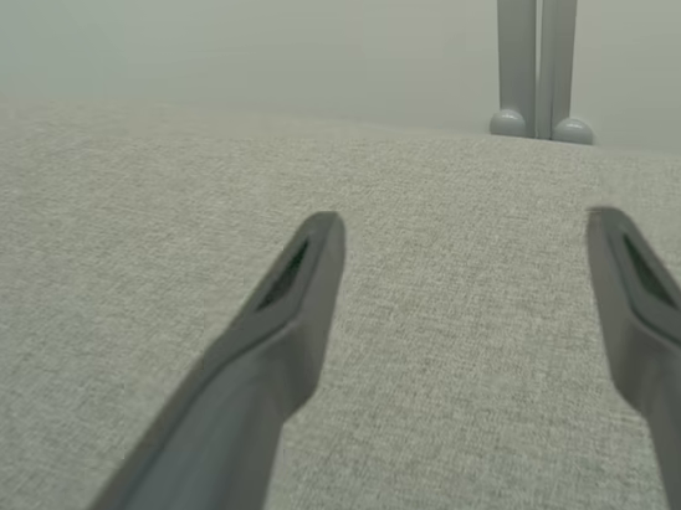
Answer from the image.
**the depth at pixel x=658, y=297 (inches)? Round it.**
I'd estimate 3 in.

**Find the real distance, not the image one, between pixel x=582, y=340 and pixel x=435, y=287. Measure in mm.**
Approximately 56 mm.

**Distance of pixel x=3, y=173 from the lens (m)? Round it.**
Its depth is about 0.36 m.

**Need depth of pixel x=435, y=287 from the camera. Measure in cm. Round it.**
Approximately 23 cm.

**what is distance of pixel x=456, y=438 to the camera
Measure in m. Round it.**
Its depth is about 0.18 m.

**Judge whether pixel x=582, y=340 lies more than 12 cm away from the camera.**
yep

